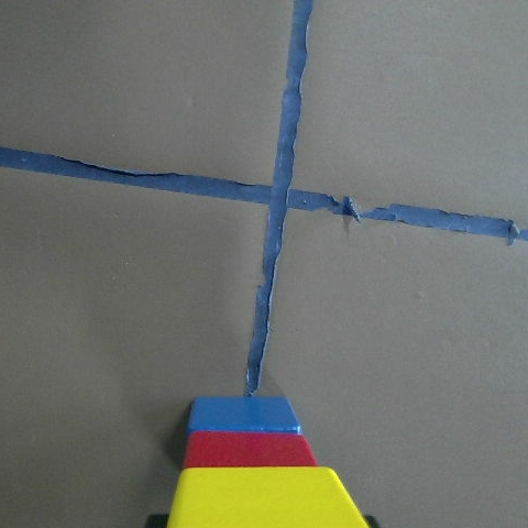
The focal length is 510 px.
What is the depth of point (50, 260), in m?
0.266
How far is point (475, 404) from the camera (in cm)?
27.3
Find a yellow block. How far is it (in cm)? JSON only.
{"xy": [217, 497], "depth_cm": 14.7}
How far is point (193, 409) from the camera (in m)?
0.247
